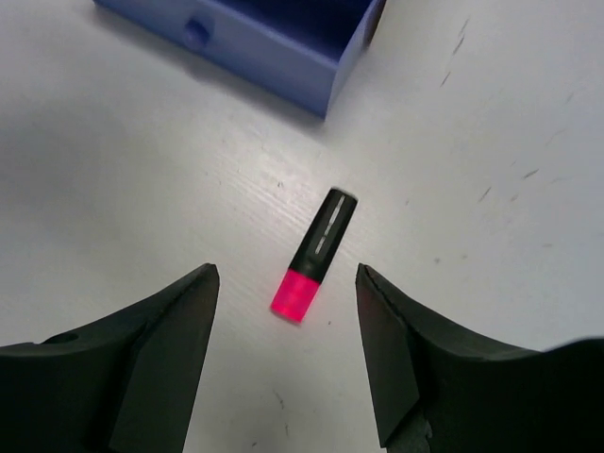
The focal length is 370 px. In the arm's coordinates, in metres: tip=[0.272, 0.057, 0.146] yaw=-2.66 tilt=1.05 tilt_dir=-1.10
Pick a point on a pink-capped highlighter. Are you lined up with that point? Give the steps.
Pink-capped highlighter: at (316, 253)
Spot straight below the gripper: (288, 281)
Error right in the image ≈ 0.020 m
Error up in the image ≈ 0.021 m
Image right, in the arm's axes = (cos(yaw), sin(yaw)) = (cos(-2.66), sin(-2.66)) = (-0.886, -0.463)
Image up, in the arm's axes = (-sin(yaw), cos(yaw)) = (0.463, -0.886)
Move = error right · image right + error up · image up = 0.020 · (-0.886, -0.463) + 0.021 · (0.463, -0.886) = (-0.008, -0.028) m
Goal = tip + move = (0.272, 0.057) + (-0.008, -0.028) = (0.264, 0.029) m
Distance to move = √((-0.008)² + (-0.028)²) = 0.029 m
Lined up (within 0.02 m)? 0.029 ≥ 0.02, so no
